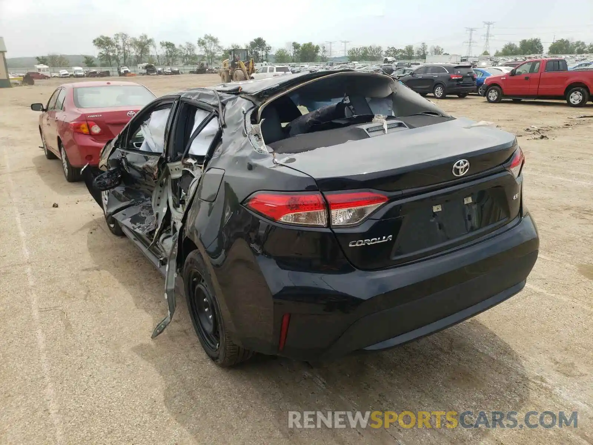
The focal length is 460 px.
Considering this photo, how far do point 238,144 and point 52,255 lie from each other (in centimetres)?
323

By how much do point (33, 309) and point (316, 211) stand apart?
2867mm

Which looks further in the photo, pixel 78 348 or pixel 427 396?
pixel 78 348

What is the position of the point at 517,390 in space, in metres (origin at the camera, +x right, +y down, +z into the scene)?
(1.24, 0.95, 2.62)

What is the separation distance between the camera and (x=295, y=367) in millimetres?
2922

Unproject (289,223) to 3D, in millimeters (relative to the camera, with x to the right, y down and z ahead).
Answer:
(-33, 3, 2129)

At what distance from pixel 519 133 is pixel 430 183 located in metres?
10.5

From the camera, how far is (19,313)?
12.2ft

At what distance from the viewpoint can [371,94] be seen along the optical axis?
332cm

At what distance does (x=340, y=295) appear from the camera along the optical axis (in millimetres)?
2098

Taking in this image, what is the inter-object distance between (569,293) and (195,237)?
2913 millimetres

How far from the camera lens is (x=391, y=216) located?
2.14 meters

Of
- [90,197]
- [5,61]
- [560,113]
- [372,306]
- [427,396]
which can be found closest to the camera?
[372,306]

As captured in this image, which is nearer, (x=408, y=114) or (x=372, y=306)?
(x=372, y=306)

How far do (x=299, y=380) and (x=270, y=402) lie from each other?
25 centimetres

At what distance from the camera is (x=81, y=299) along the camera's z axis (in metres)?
3.90

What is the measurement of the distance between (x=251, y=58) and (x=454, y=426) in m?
43.0

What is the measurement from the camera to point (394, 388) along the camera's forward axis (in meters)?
2.68

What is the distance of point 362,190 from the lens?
6.87ft

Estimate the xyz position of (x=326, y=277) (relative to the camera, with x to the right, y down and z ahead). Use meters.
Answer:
(0.14, 0.25, 2.11)

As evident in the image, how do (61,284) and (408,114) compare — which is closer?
(408,114)

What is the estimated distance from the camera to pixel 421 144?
7.86 ft

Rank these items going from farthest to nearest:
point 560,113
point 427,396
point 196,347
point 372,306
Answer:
point 560,113, point 196,347, point 427,396, point 372,306
